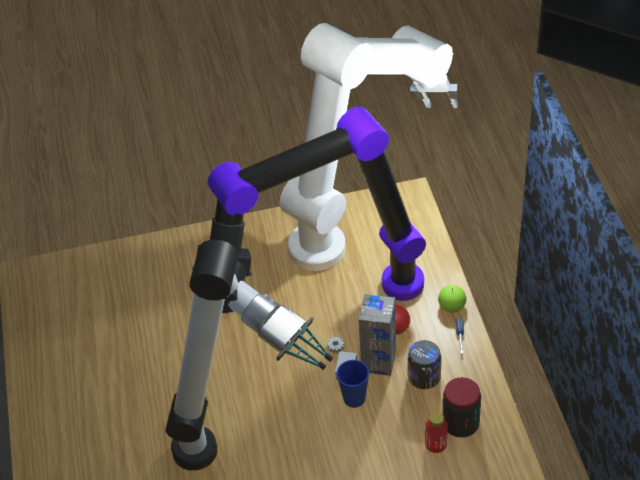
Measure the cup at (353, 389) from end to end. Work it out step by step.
True span ≈ 10.6 cm
Opposite edges: (353, 360), (353, 407)
Span in pixels = 407 - 360 = 47 px
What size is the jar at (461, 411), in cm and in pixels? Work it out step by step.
True span ≈ 13.7 cm
Opposite edges: (461, 377), (461, 437)
Span in pixels = 437 - 377 = 60 px
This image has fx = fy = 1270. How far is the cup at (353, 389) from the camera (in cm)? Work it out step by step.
Distance from the camera = focal length × true span / span in pixels = 1270 × 10.6 / 47 = 286.4 cm
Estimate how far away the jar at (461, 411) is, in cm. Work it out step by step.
Distance from the camera = focal length × true span / span in pixels = 1270 × 13.7 / 60 = 290.0 cm
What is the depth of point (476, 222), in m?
4.027
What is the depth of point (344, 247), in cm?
313.6
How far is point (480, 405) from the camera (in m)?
2.730
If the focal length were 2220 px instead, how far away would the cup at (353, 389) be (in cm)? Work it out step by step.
Distance from the camera = focal length × true span / span in pixels = 2220 × 10.6 / 47 = 500.7 cm
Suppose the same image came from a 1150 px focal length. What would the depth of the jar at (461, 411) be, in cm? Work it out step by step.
Distance from the camera = focal length × true span / span in pixels = 1150 × 13.7 / 60 = 262.6 cm
